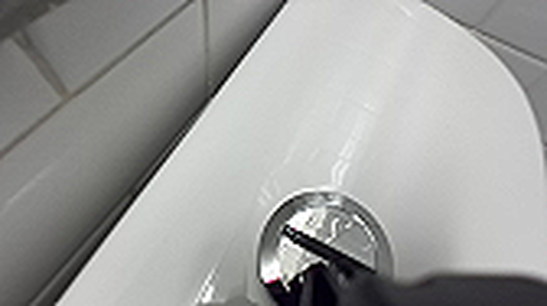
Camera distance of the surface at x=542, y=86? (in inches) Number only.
10.9
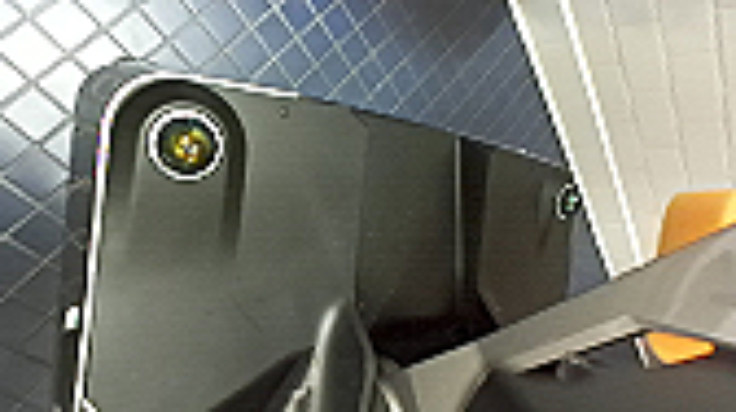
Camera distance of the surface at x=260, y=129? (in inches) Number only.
12.9
